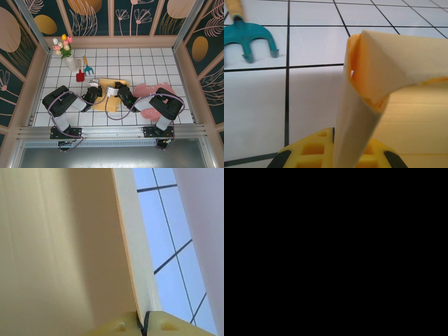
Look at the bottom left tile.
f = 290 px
Kindly provide the distance between point <62, 255> and the upright side wall at pixel <14, 227>. Give it in cm.
3
Need to know how much deeper the upright side wall at pixel <14, 227> is than point <157, 329>. Give it in cm.
6
point <1, 323> further from lens than point <166, 284>
nope
farther from camera: point <61, 218> than point <221, 312>?
nope
